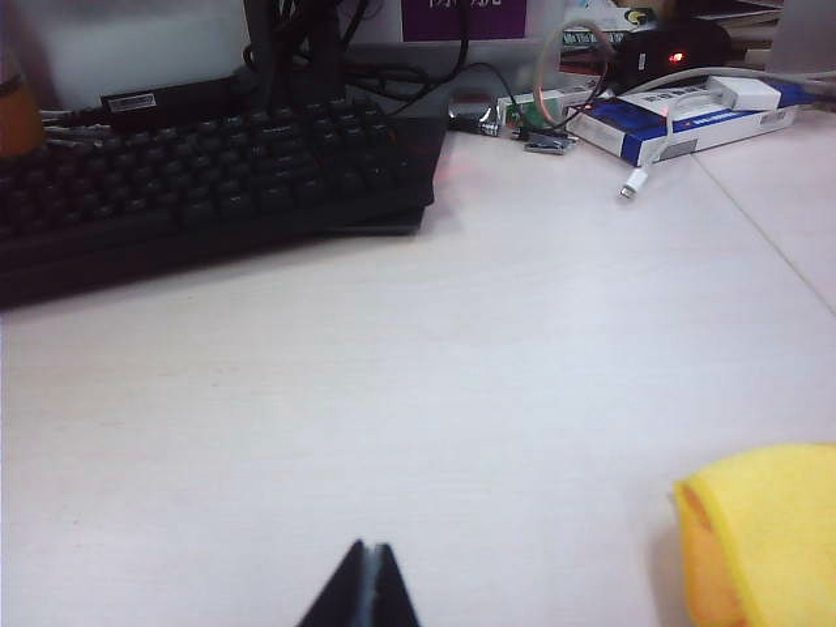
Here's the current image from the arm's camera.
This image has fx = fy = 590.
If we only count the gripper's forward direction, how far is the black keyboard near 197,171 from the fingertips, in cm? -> 33.5 centimeters forward.
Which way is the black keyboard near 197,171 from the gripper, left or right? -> Left, I think.
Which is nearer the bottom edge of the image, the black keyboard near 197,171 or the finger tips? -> The finger tips are closer to the bottom edge than the black keyboard near 197,171.
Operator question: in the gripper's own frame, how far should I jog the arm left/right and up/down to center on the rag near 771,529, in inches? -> To line the gripper up with the rag near 771,529 in its own frame, it should move 4.8 inches to the right and 3.1 inches down.
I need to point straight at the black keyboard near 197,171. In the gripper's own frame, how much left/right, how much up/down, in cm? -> Move the gripper 15.1 centimeters to the left and 3.2 centimeters down.
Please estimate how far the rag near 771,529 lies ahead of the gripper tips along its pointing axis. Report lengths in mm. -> About 75 millimeters.
